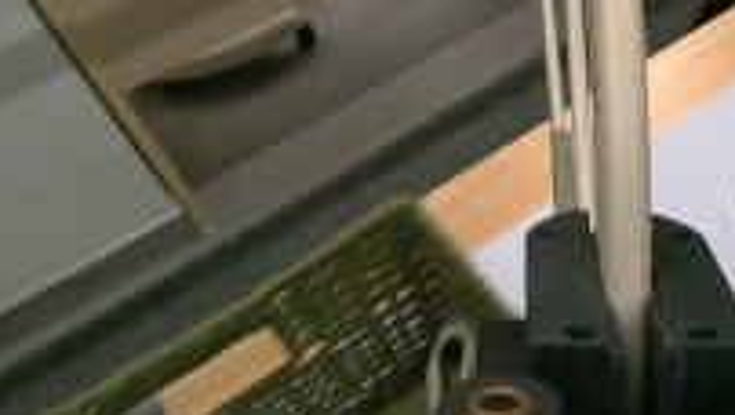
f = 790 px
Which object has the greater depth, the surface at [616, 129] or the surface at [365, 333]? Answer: The surface at [365, 333].
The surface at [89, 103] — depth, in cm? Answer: Around 143.4cm.
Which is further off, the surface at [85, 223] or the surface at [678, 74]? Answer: The surface at [85, 223].
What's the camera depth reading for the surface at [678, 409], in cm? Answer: Around 7.5cm.
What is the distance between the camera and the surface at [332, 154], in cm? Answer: Around 170.8cm.
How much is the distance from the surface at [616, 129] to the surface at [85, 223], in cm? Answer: Around 153.2cm.
